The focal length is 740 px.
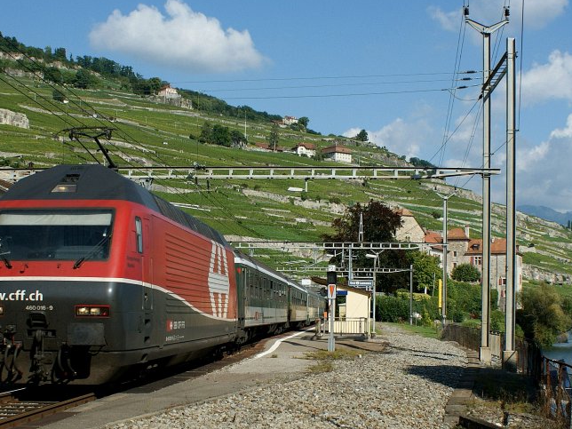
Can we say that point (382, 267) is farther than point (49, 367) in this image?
Yes

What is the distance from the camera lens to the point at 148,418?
33.8 feet

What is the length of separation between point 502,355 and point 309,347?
8.80 meters

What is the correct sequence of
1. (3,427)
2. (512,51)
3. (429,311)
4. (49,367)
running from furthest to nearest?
(429,311), (512,51), (49,367), (3,427)

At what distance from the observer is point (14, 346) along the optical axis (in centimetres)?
1144

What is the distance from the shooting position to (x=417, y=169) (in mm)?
22329

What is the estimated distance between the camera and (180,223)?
15.7m

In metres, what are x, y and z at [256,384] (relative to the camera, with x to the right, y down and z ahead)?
(-0.61, 3.47, 15.18)

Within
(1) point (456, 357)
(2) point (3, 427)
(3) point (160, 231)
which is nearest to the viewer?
(2) point (3, 427)

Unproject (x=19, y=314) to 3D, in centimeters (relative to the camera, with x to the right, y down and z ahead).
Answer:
(-408, 154, 1150)

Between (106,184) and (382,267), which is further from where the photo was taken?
(382,267)

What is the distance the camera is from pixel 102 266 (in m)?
11.6

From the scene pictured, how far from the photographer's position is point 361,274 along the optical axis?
7483 centimetres

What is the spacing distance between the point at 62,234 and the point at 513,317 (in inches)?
521

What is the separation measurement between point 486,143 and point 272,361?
9.32 m

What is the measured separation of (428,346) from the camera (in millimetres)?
32412

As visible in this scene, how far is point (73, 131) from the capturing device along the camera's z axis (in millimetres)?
19220

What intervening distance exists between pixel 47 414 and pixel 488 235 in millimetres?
15272

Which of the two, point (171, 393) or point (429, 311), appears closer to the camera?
point (171, 393)

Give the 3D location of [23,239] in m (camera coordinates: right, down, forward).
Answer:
(-4.17, 0.40, 11.97)

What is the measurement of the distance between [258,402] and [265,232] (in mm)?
67201

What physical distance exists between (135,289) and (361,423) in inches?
164

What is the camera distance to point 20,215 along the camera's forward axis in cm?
1220
